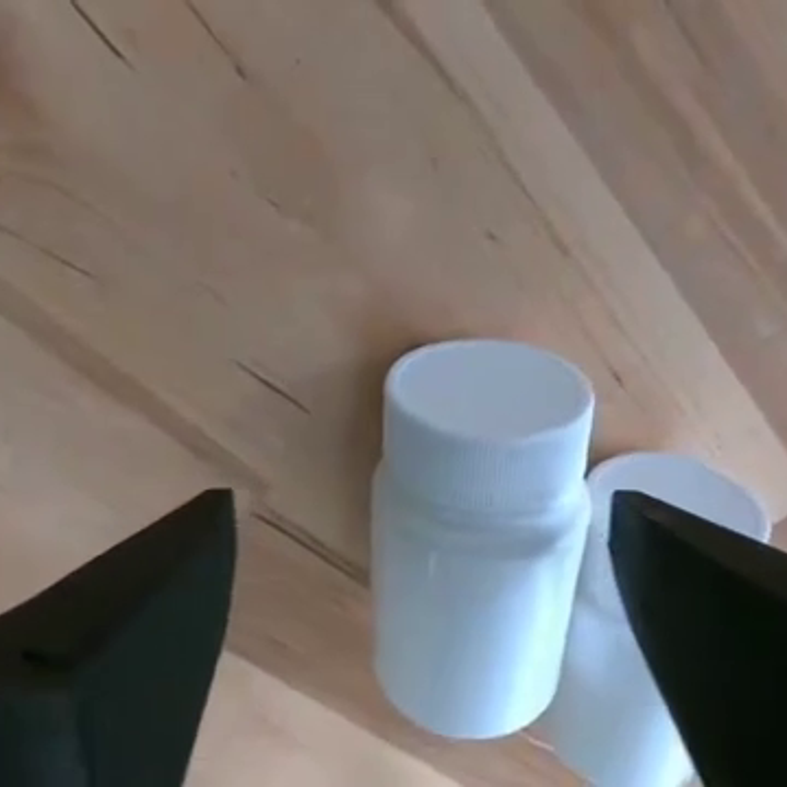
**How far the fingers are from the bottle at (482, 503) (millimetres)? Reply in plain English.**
Straight-line range from the fingertips to the bottle at (482, 503): 10 mm.

